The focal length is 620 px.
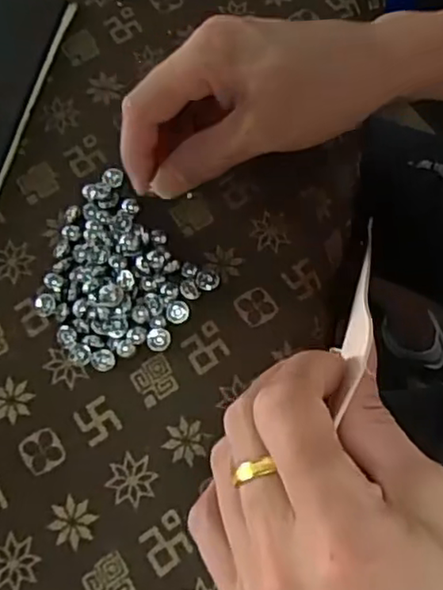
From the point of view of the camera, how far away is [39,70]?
39.6 centimetres

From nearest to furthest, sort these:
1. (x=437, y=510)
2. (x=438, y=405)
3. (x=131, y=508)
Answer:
1. (x=437, y=510)
2. (x=131, y=508)
3. (x=438, y=405)

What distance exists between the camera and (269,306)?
0.34m

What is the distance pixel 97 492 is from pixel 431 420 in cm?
22.2

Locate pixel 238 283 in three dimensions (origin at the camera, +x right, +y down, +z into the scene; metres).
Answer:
(0.011, -0.007, 0.348)

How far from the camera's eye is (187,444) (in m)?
0.33

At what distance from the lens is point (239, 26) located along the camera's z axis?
0.28m

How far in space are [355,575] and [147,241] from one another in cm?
22.0

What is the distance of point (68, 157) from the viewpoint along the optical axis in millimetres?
382

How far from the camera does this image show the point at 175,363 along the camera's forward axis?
0.34m

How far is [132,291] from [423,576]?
0.691 ft

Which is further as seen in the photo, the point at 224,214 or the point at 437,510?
the point at 224,214

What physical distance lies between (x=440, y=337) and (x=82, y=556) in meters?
0.73

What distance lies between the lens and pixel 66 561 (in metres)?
0.33

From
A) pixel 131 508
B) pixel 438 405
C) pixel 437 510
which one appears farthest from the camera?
pixel 438 405

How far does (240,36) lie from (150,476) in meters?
0.22

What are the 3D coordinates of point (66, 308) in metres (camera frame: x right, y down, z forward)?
(-0.080, 0.005, 0.354)

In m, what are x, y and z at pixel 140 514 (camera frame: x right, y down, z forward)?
(-0.036, 0.105, 0.331)

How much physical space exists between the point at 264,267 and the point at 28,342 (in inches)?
5.17

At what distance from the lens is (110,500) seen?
335 millimetres

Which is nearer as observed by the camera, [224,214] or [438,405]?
[224,214]

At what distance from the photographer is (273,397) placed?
0.644 feet
